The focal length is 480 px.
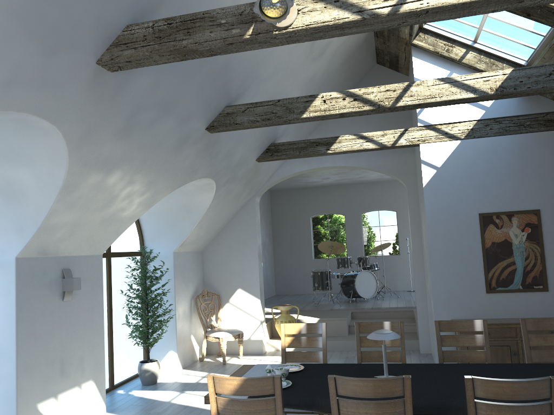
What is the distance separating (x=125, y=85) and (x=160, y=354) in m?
4.89

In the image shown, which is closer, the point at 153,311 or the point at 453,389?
the point at 453,389

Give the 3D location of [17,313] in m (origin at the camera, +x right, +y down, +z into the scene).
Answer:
(-2.32, 0.94, 4.28)

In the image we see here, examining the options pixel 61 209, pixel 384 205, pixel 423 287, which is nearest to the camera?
pixel 61 209

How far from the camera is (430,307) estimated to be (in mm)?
6880

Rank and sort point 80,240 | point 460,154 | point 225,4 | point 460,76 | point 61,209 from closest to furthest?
1. point 225,4
2. point 61,209
3. point 460,76
4. point 80,240
5. point 460,154

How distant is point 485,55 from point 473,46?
0.20m

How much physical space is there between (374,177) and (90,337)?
335 inches

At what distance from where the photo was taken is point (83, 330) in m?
5.16

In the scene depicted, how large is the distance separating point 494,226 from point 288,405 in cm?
426

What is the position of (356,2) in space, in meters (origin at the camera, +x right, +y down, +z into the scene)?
(0.48, -1.24, 2.90)

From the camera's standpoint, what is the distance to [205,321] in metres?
8.42

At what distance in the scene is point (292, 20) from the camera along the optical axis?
2.96 m

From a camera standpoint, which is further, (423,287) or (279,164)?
(279,164)

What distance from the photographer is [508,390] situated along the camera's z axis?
2.52m

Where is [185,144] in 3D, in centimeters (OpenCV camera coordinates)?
(-98, -68, 514)

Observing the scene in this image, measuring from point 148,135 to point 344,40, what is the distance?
10.4 ft

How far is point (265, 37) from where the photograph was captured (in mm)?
3041

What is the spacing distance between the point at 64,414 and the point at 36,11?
387cm

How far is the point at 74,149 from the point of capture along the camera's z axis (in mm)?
3816

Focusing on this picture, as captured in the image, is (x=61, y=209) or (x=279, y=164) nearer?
(x=61, y=209)

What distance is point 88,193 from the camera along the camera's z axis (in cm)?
443

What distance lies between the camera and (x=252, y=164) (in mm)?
7149
